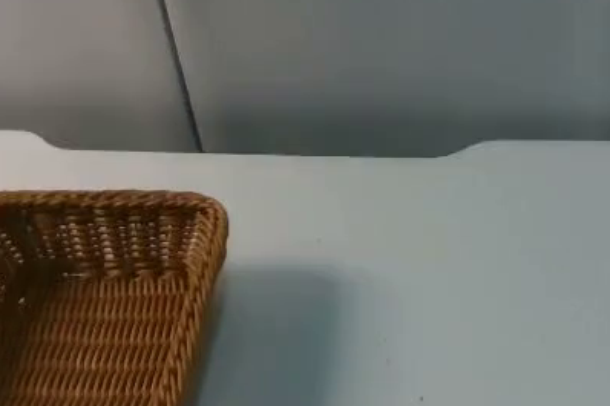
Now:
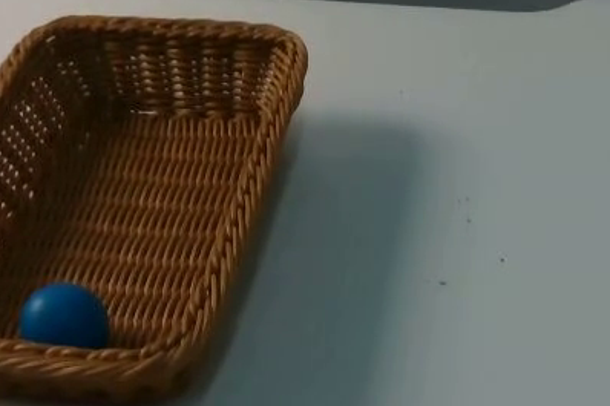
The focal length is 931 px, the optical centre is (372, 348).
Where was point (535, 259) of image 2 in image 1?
[450, 395]
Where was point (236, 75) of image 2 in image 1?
[163, 237]
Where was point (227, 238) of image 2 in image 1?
[161, 403]
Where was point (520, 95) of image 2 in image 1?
[426, 237]
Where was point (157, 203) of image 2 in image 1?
[93, 364]
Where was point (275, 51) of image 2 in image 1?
[197, 215]
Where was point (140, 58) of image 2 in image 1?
[69, 227]
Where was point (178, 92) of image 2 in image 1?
[108, 255]
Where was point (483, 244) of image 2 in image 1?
[402, 383]
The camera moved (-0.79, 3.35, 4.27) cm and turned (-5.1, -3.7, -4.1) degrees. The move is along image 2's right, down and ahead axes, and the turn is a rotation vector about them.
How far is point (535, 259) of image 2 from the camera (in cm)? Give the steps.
Match in image 1: (450, 395)
Lens distortion: small
Without the rotation = (450, 395) rotated by (5.1, 3.7, 4.1) degrees = (510, 320)
Parallax in y = 320 - 259 = 61 px
Pixels from centre = 320 - 348 = -28 px
Depth = (focal length · move down - pixels from centre · move ahead) / parallax = (931 · 3.35 - (-28) · 4.27) / 61 = (3118.85 - (-119.56)) / 61 = 3238.41 / 61 = 53.1 cm
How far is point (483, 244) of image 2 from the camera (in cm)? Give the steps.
Match in image 1: (402, 383)
Lens distortion: small
Without the rotation = (402, 383) rotated by (5.1, 3.7, 4.1) degrees = (463, 304)
Parallax in y = 304 - 244 = 60 px
Pixels from centre = 304 - 348 = -44 px
Depth = (focal length · move down - pixels from centre · move ahead) / parallax = (931 · 3.35 - (-44) · 4.27) / 60 = (3118.85 - (-187.88)) / 60 = 3306.73 / 60 = 55.1 cm
